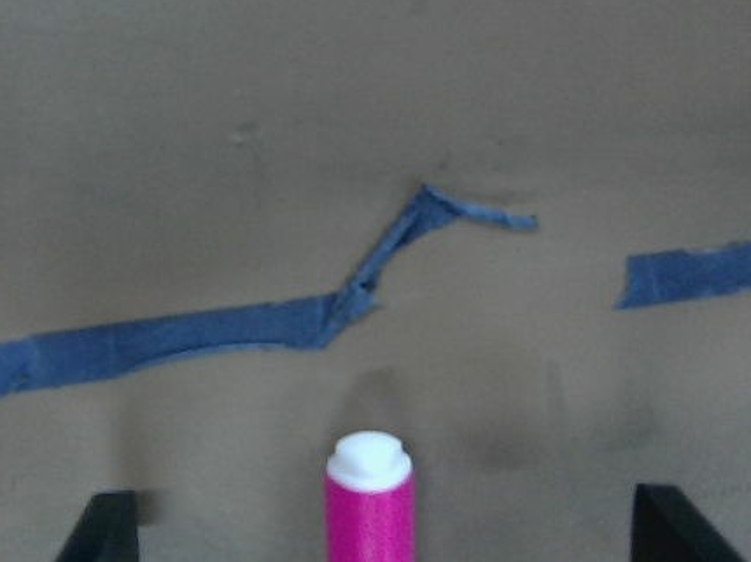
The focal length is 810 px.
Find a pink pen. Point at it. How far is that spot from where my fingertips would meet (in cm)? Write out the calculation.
Where the fingertips would meet: at (381, 514), depth ~ 16.0 cm
Pink pen: at (370, 538), depth ~ 14.3 cm
Ahead = object depth - fingertip depth = 14.3 - 16.0 = -1.7 cm
Right of the fingertips ~ -0.3 cm
Down from the fingertips ~ -0.2 cm
Distance = sqrt(ahead**2 + right**2 + down**2) = sqrt((-1.7)**2 + (-0.3)**2 + (-0.2)**2) = 1.7 cm
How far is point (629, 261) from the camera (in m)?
0.153
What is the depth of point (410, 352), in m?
0.151
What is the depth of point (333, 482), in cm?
14.4
